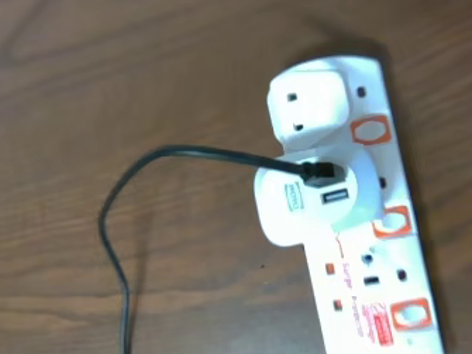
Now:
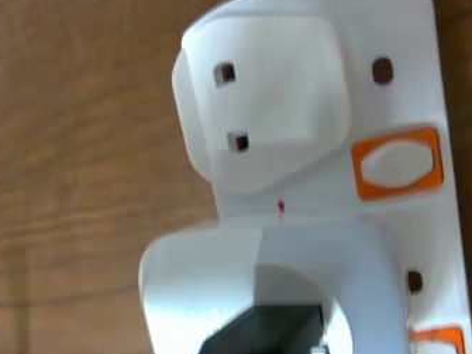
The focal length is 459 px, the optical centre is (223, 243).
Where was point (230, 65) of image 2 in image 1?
[294, 93]
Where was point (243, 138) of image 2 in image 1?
[300, 125]
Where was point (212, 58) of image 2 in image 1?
[285, 91]
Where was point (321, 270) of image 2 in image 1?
[342, 158]
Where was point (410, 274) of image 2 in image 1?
[380, 179]
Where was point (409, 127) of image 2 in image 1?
[374, 115]
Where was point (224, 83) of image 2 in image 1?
[291, 101]
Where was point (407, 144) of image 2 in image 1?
[374, 122]
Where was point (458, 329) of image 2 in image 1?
[405, 207]
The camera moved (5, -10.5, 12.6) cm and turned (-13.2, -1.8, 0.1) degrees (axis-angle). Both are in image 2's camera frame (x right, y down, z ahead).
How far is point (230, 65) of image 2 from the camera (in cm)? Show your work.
Match in image 1: (294, 93)
Lens distortion: small
Without the rotation = (294, 93) rotated by (13.2, 1.8, -0.1) degrees = (317, -38)
Parallax in y = -38 - 65 = -103 px
Pixels from centre = -38 - 243 = -281 px
Depth = (focal length * move down - pixels from centre * move ahead) / parallax = (459 * (-10.5) - (-281) * 12.6) / (-103) = (-4819.5 - (-3540.6)) / (-103) = -1278.9 / (-103) = 12.4 cm
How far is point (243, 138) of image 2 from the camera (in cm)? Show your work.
Match in image 1: (300, 125)
Lens distortion: small
Without the rotation = (300, 125) rotated by (13.2, 1.8, -0.1) degrees = (323, 2)
Parallax in y = 2 - 138 = -136 px
Pixels from centre = 2 - 243 = -241 px
Depth = (focal length * move down - pixels from centre * move ahead) / parallax = (459 * (-10.5) - (-241) * 12.6) / (-136) = (-4819.5 - (-3036.6)) / (-136) = -1782.9 / (-136) = 13.1 cm
